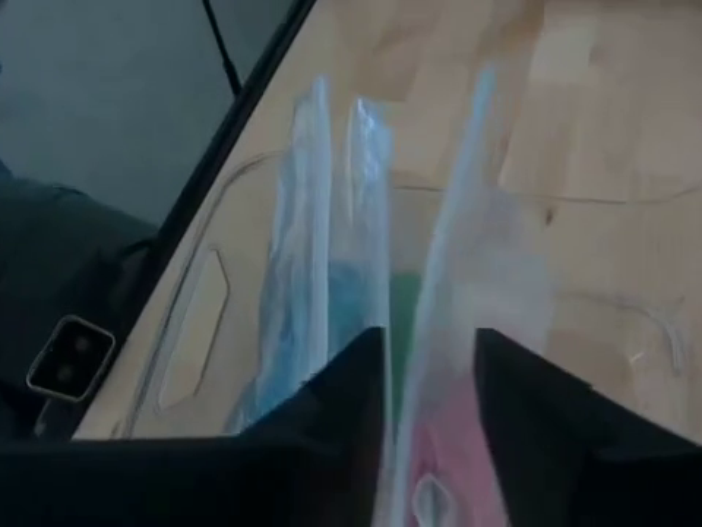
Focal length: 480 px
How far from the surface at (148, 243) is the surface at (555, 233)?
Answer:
28.1 cm
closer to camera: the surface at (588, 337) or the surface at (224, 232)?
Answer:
the surface at (588, 337)
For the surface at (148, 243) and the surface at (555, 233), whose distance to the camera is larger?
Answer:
the surface at (148, 243)
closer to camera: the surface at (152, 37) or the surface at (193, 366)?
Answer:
the surface at (193, 366)
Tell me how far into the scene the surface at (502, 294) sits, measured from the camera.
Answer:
28.1 cm
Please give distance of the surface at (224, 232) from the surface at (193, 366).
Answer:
9.6 cm
